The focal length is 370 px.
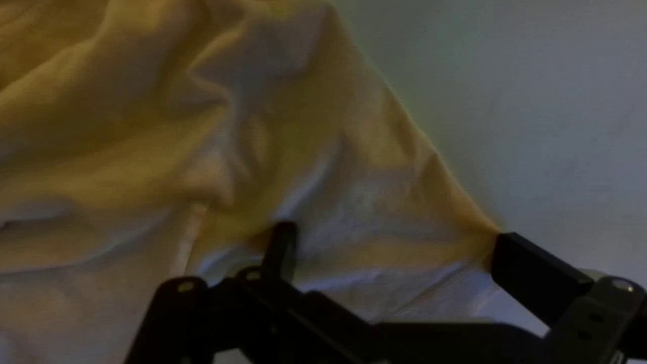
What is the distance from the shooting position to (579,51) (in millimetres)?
125

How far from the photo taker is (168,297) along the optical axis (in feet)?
0.334

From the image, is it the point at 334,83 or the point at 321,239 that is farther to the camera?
the point at 321,239

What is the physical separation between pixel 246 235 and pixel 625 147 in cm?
14.8

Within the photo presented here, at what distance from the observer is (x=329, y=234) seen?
0.152 meters

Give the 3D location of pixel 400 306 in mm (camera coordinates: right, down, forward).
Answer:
(33, 54, 164)

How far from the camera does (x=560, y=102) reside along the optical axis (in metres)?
0.132

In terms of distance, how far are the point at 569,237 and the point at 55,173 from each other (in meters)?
0.206

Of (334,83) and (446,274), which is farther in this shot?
(446,274)

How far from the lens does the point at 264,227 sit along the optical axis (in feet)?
0.497

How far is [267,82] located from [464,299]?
0.124 meters

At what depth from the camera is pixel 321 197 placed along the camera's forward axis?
0.482ft

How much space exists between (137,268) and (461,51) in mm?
157

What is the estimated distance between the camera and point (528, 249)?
0.135 metres

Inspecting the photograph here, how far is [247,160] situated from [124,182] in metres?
0.047

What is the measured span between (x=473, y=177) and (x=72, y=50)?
0.152 meters

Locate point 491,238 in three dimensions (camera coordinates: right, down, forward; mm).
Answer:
(67, 22, 151)

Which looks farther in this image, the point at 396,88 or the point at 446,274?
the point at 446,274

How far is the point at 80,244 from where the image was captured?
6.10 inches

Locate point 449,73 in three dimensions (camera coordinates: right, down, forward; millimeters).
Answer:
(44, -39, 130)

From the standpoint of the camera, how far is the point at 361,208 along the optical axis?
14.6 cm
